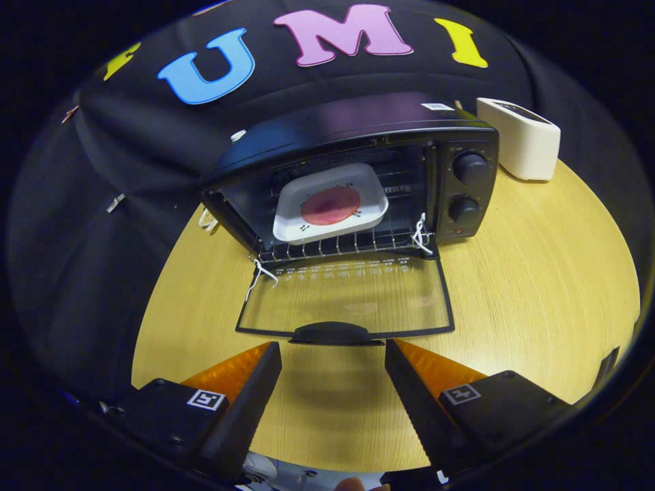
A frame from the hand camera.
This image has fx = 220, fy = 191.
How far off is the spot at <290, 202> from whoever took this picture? Maybe 13.5 in.
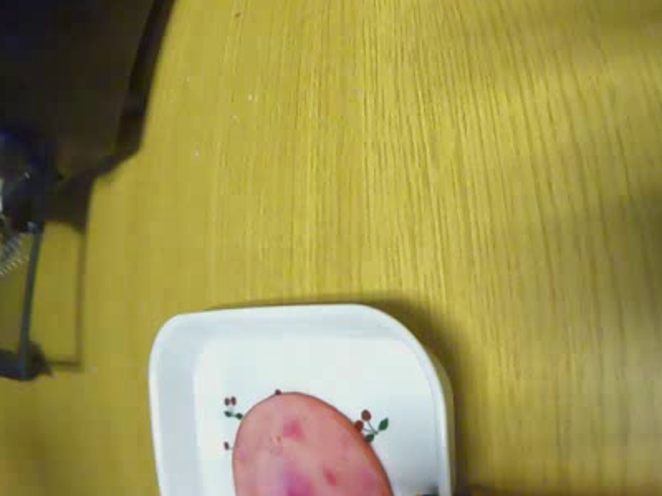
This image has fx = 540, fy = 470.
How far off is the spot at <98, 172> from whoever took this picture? Maybe 14.1 in.
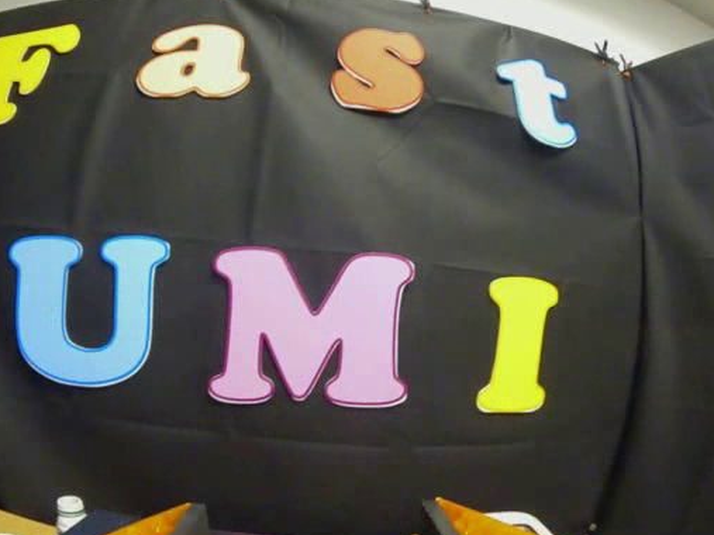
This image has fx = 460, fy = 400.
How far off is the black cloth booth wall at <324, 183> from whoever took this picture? Maybe 34.3 in.
